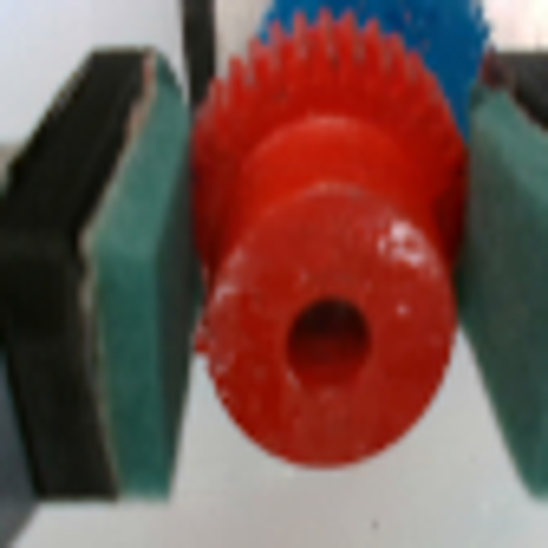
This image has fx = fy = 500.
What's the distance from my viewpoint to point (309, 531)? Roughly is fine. 36 cm
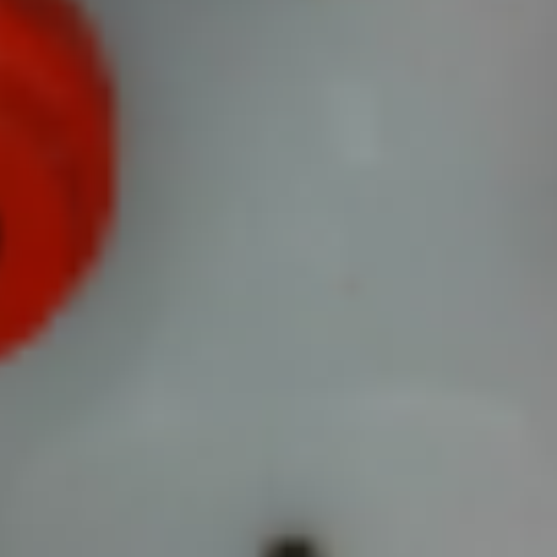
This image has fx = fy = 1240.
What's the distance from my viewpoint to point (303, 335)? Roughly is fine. 27 cm
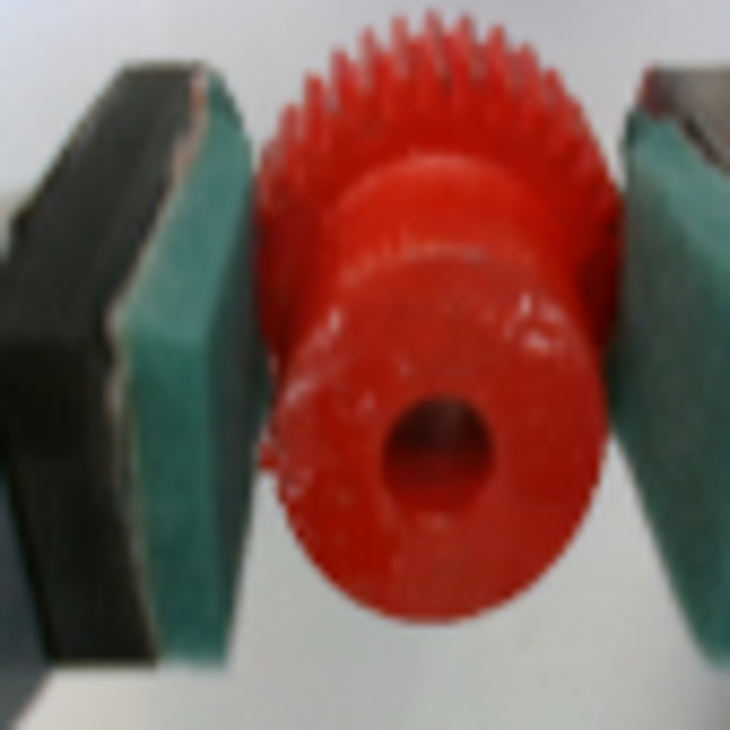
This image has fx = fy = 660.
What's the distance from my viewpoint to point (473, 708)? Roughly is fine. 34 cm
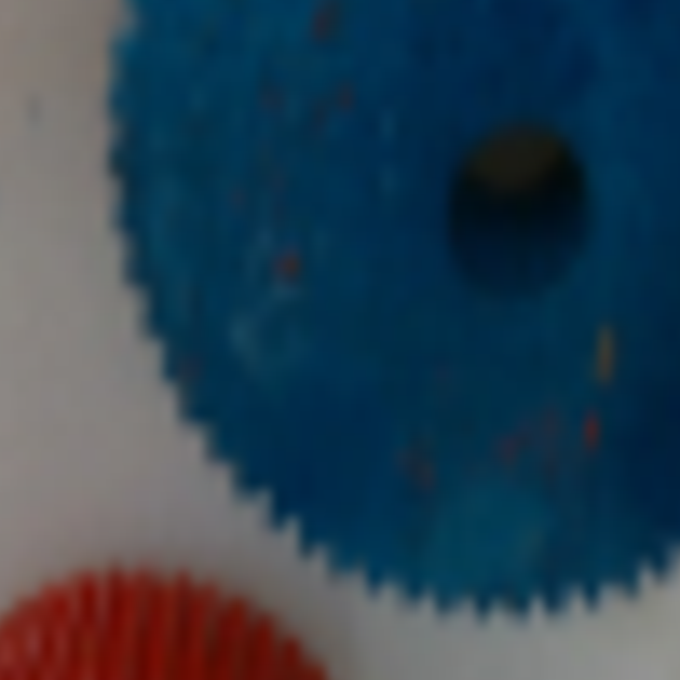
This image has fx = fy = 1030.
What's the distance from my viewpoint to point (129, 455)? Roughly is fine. 29 cm
